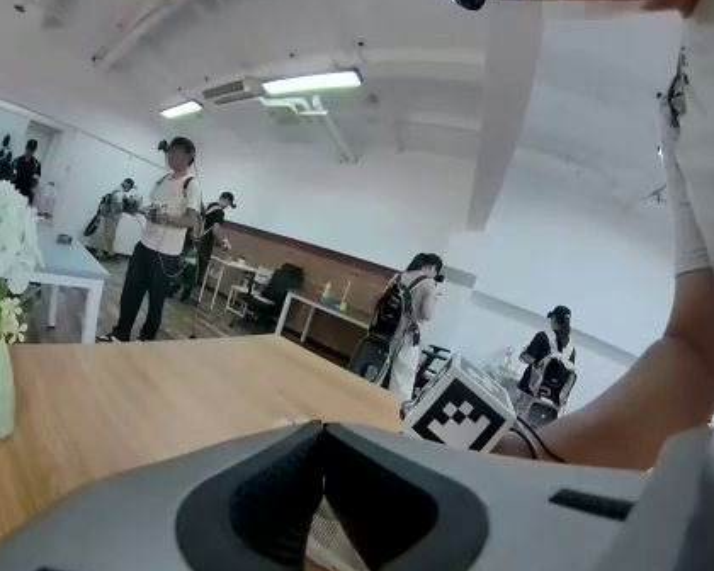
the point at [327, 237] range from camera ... 365cm
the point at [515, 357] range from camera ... 278cm
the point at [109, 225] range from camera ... 317cm
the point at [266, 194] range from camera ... 408cm
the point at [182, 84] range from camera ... 312cm
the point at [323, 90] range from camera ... 270cm
